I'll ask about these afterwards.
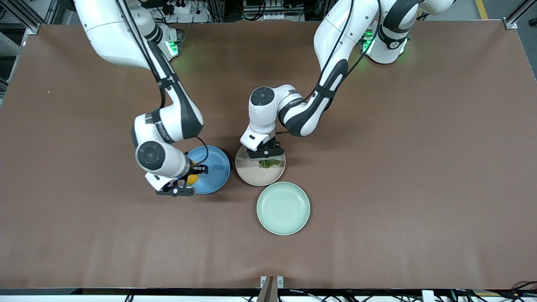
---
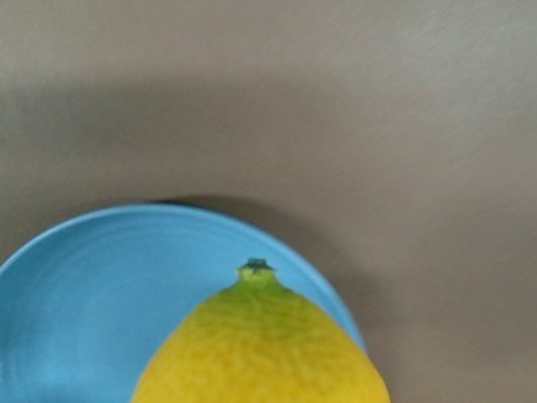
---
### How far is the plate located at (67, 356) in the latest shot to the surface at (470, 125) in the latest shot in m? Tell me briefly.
roughly 0.230m

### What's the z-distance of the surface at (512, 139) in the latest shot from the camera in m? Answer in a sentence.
The surface at (512, 139) in the latest shot sits about 0.239m away.

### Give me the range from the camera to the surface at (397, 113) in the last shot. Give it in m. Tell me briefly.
Close to 0.241m.

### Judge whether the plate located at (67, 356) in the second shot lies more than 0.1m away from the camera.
Yep.

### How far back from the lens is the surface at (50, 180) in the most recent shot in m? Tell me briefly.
0.259m from the camera.

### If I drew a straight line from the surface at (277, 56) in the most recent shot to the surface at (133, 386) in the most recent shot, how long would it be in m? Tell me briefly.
About 0.181m apart.

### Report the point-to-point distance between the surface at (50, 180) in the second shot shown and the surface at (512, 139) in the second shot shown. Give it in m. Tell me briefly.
Somewhere around 0.221m.

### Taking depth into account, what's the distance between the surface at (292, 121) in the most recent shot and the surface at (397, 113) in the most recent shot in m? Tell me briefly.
0.049m

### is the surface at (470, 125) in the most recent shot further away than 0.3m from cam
Nope.

